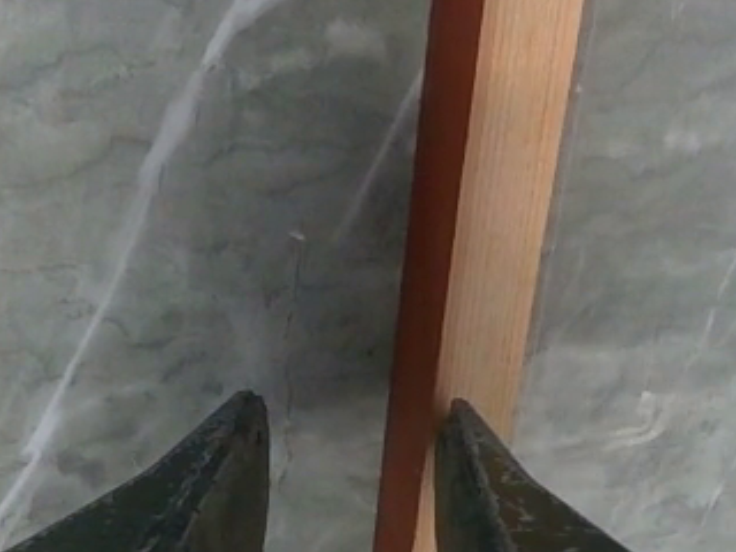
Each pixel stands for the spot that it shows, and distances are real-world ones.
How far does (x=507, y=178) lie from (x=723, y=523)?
0.335 ft

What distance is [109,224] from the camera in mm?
144

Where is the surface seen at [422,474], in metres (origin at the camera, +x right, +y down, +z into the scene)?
(0.009, 0.034, 0.169)

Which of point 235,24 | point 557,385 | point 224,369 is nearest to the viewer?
point 235,24

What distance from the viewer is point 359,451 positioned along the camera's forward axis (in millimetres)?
173

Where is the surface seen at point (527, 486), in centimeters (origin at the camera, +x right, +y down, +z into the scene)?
(1.7, 2.2, 10.5)

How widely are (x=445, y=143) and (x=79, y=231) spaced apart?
55 mm

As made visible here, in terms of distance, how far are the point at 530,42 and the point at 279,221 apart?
0.046m

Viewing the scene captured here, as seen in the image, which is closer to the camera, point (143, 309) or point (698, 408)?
point (143, 309)

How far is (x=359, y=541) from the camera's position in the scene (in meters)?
0.182

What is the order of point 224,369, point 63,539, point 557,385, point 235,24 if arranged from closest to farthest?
point 63,539, point 235,24, point 224,369, point 557,385

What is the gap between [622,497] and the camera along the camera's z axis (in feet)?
0.644

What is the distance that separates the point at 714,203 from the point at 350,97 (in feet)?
0.229

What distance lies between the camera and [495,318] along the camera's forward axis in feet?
0.539

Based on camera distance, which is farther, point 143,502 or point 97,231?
point 97,231

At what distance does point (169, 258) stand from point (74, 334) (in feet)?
0.060

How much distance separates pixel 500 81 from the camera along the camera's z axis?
0.147 m

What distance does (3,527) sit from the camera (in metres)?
0.159

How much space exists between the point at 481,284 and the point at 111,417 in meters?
0.062

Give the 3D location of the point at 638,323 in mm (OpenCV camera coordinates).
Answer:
(49, 9, 179)

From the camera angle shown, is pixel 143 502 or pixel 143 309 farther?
pixel 143 309

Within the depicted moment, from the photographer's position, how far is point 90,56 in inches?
5.26

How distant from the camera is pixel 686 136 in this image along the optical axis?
0.166 meters
